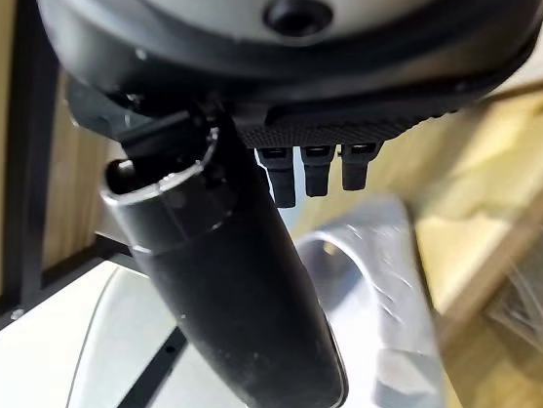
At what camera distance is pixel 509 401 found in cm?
24.2

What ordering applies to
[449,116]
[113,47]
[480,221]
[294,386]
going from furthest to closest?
1. [449,116]
2. [480,221]
3. [294,386]
4. [113,47]

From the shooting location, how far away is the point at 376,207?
0.707 ft

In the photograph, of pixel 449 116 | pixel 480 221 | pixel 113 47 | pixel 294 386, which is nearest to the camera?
pixel 113 47

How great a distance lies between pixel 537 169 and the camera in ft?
0.38

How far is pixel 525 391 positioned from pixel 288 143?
313 mm

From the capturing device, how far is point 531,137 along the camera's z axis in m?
0.12

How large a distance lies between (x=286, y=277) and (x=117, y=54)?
0.05 metres

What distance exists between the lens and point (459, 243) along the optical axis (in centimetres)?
14.9

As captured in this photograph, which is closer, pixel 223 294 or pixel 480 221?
pixel 223 294

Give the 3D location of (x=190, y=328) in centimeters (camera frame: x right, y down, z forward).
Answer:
(-1.8, 2.7, 6.4)

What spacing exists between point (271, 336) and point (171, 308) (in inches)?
0.89

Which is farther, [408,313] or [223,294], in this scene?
[408,313]

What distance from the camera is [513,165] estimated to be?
5.11 inches

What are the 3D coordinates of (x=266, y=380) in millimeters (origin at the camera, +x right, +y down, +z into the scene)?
(-1, 43, 70)

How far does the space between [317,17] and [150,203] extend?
0.04 meters

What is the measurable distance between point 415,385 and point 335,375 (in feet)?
0.35

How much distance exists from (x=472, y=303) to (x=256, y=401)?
0.402ft

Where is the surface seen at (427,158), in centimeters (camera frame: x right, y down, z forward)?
(11.3, -3.3, 21.1)

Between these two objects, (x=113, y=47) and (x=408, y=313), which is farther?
(x=408, y=313)

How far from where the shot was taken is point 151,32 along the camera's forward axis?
0.04 metres

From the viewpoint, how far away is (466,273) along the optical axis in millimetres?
137

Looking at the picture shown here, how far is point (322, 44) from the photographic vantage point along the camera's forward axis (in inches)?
1.81
